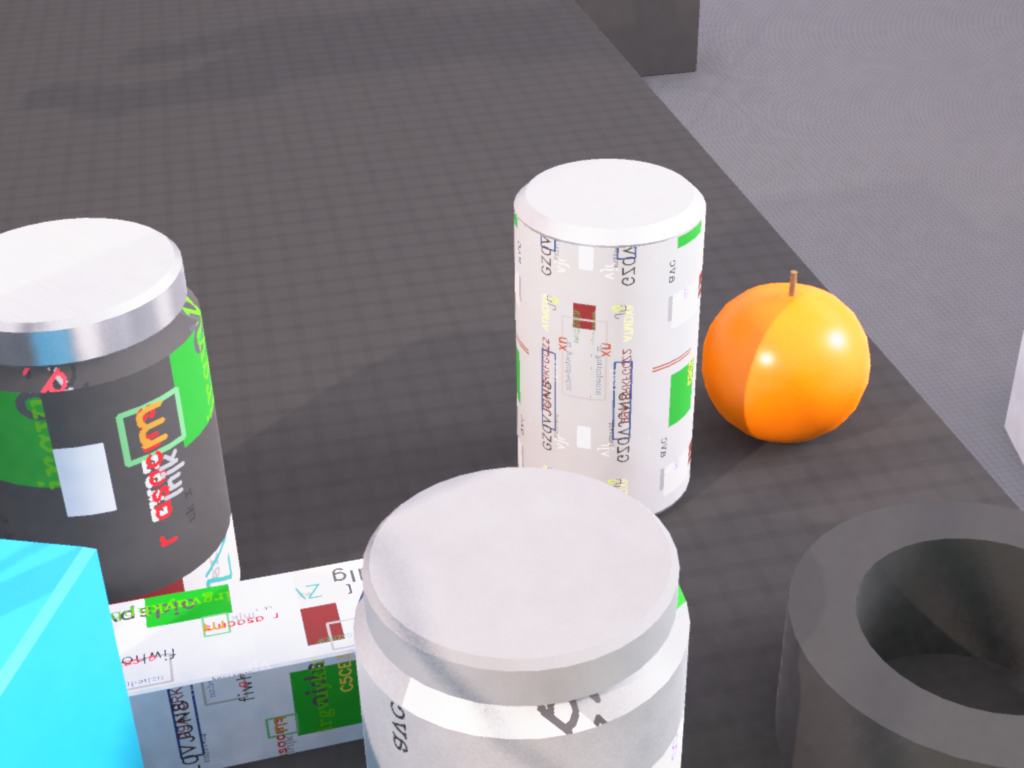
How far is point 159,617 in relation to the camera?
17.04 inches

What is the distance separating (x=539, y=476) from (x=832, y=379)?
192 millimetres

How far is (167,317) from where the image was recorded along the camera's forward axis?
16.59 inches

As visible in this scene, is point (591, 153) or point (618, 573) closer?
point (618, 573)

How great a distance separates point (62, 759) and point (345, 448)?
0.886ft

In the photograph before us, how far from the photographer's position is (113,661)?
0.34 m

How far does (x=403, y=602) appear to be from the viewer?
1.124ft

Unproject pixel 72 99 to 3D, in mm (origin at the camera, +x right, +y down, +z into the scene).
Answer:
(-284, -184, 918)

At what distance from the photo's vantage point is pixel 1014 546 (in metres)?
0.44

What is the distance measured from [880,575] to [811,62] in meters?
3.34

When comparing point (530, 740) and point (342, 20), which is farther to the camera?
point (342, 20)

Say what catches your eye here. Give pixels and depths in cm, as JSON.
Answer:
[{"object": "can", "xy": [609, 324], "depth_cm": 47.8}]

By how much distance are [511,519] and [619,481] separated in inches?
5.83

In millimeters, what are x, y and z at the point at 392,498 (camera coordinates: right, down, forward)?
(-46, 44, 545)

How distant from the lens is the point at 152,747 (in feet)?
1.37

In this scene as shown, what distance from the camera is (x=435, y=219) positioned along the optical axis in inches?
29.76

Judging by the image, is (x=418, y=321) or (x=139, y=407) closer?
(x=139, y=407)

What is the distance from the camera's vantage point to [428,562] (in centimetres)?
35.5
